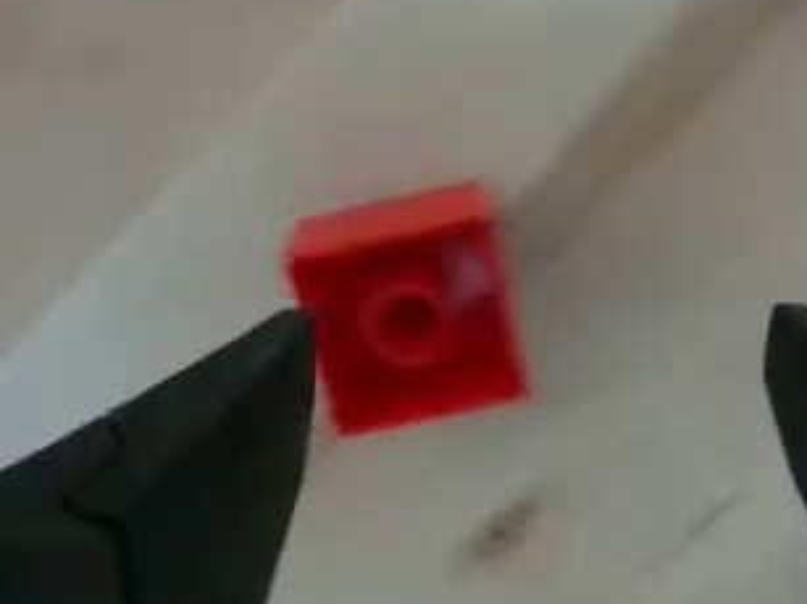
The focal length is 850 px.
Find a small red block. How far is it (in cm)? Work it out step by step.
Location: (395, 261)
Edges: (382, 200), (429, 418)
Size in pixels = sqrt((429 - 382)^2 + (418 - 200)^2) = 223 px
Physical size ≈ 3.6 cm
Distance from the camera = focal length * physical size / size in pixels = 850 * 3.6 / 223 = 13.7 cm
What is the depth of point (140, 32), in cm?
13.7
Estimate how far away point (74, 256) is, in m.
0.15
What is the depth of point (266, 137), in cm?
14.3
